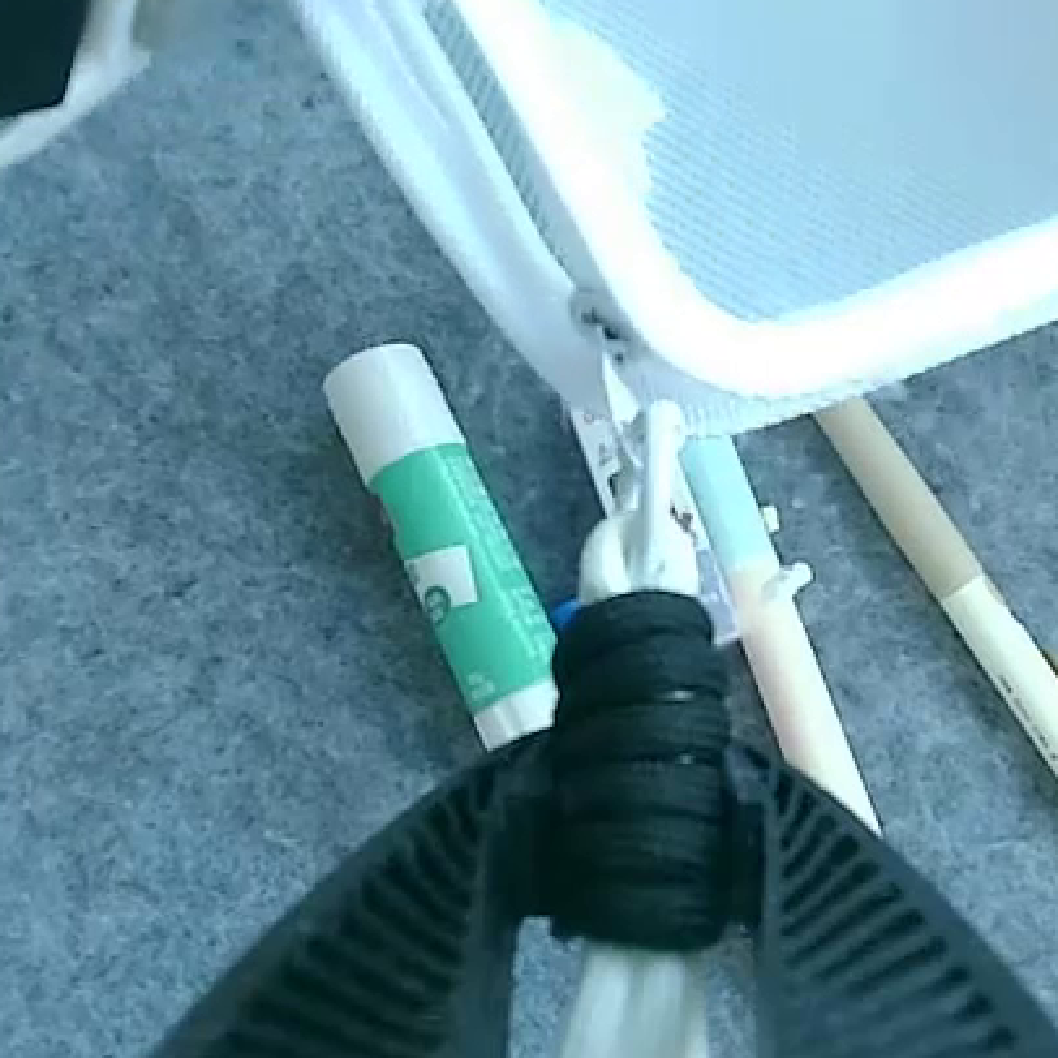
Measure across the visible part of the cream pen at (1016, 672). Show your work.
Real span ≈ 1.2 cm
Edge pixels: (995, 687), (1047, 652)
Apparent span = √((1047 - 995)² + (687 - 652)²) = 63 px
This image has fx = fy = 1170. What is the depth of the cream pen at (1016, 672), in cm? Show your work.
Distance = focal length · real span / apparent span = 1170 · 1.2 / 63 = 22.3 cm
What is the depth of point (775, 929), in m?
0.095
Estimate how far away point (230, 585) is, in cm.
21.7
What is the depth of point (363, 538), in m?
0.220
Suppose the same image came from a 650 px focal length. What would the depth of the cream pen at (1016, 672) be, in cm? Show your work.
Distance = focal length · real span / apparent span = 650 · 1.2 / 63 = 12.4 cm
